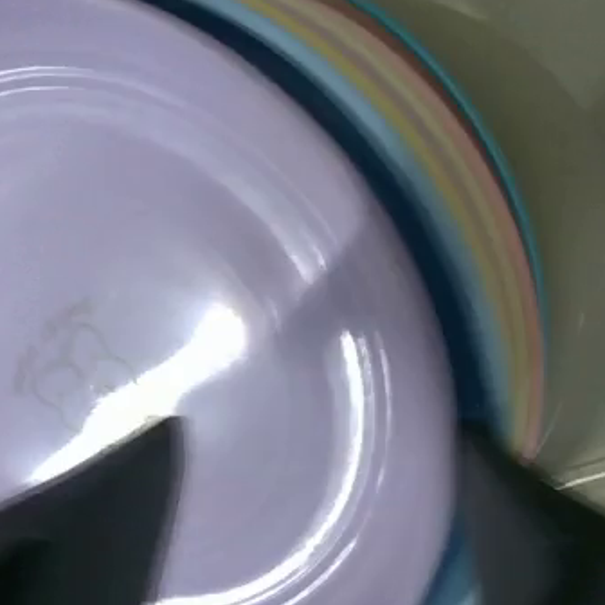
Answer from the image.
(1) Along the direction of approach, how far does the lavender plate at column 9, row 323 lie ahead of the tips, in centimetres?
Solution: 3.9 centimetres
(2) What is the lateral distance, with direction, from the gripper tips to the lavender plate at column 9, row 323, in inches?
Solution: left: 3.2 inches
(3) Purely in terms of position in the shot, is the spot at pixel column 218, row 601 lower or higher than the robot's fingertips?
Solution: lower
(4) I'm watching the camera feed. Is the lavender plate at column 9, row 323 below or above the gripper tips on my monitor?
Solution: above
